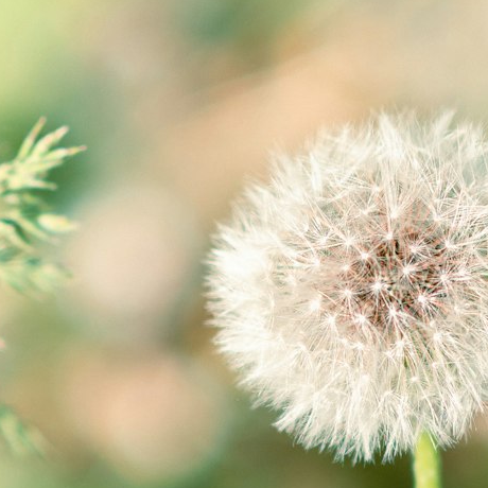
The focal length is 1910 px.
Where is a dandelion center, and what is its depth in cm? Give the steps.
Location: (391, 275)
Edge pixels: (331, 313), (447, 239)
Size in pixels = √((447 - 331)² + (313 - 239)²) = 138 px
Actual size ≈ 1.6 cm
Distance = focal length × actual size / size in pixels = 1910 × 1.6 / 138 = 22.1 cm
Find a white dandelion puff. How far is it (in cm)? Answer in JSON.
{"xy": [391, 283], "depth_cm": 21.5}
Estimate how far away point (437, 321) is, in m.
0.213
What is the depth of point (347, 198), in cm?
21.7
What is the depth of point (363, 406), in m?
0.209
